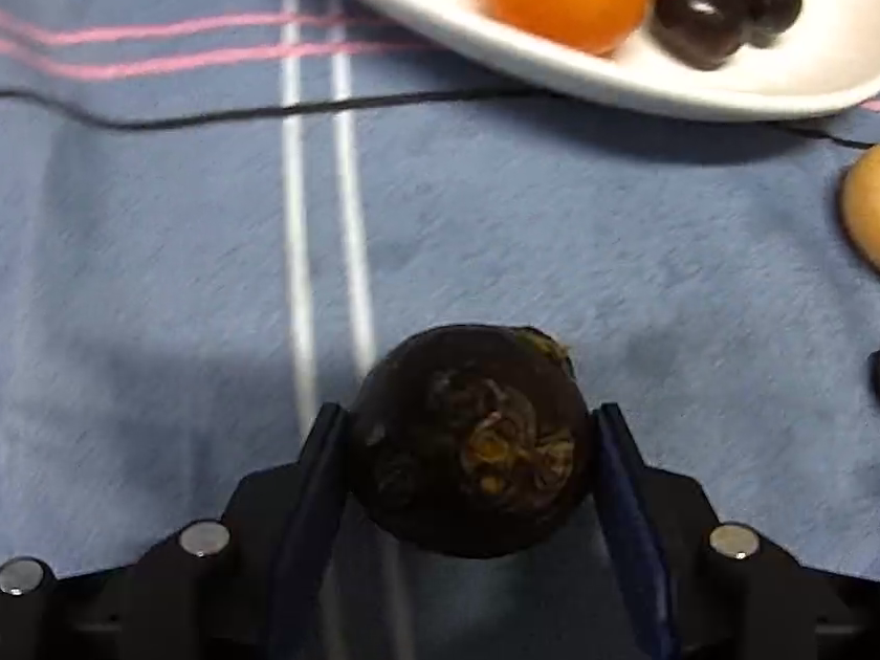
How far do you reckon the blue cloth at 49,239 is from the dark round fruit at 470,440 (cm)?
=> 10.6 centimetres
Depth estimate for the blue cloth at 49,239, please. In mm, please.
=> 127 millimetres
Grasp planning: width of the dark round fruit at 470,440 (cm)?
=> 4.3 centimetres
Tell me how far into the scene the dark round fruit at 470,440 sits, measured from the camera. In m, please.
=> 0.104 metres
